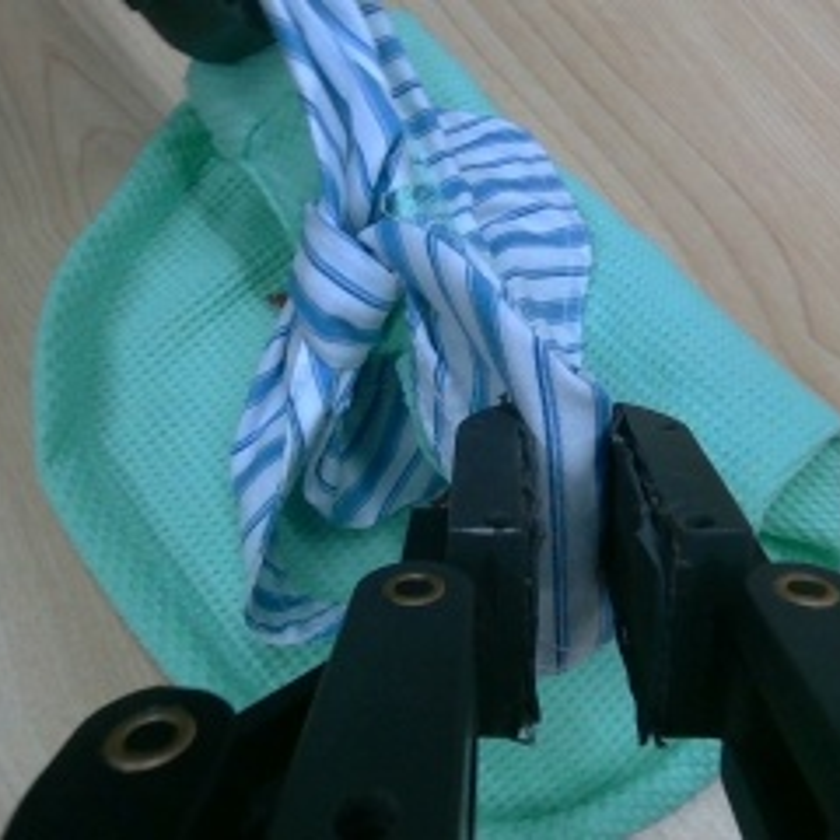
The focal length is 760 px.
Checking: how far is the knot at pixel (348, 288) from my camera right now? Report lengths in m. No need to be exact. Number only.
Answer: 0.10
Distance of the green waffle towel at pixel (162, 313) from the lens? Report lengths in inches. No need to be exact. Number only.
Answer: 7
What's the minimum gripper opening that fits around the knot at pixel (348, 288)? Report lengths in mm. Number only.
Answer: 14
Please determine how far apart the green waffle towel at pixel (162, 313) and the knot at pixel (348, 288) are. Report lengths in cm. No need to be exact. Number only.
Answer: 9
